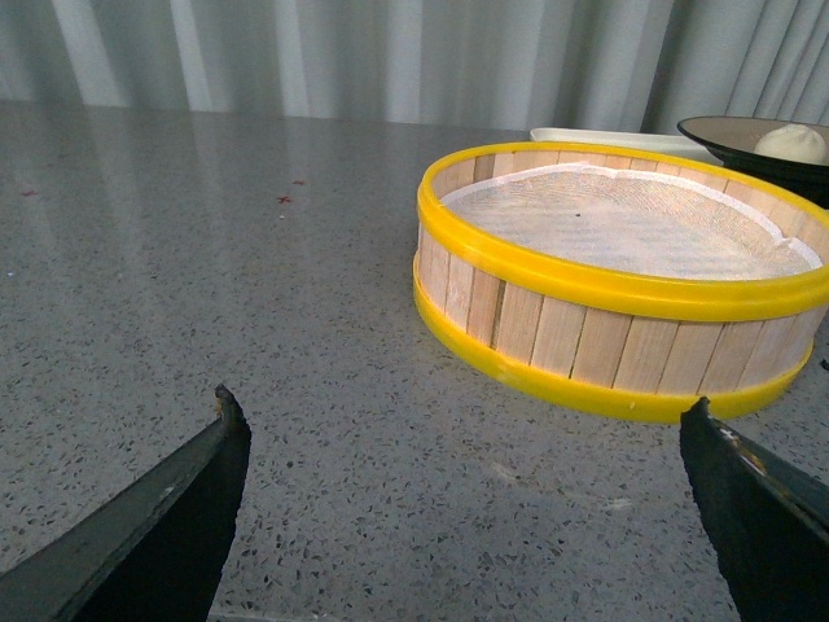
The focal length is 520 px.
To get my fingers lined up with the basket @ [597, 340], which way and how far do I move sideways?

right 6.5 centimetres

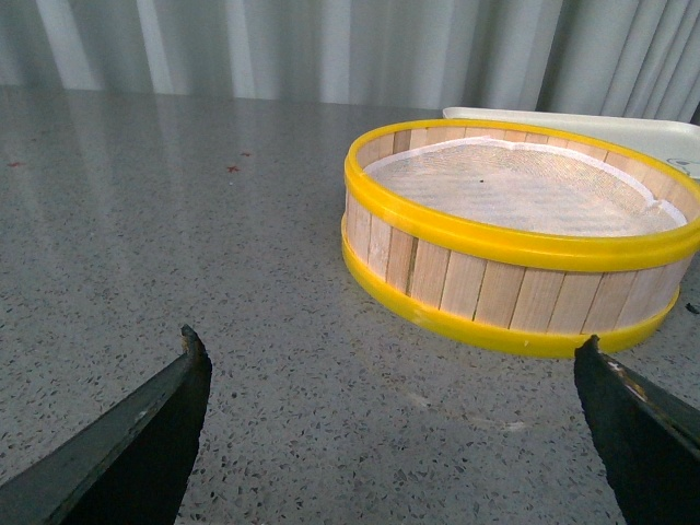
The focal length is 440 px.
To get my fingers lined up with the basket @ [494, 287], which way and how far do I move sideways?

right 6.0 centimetres

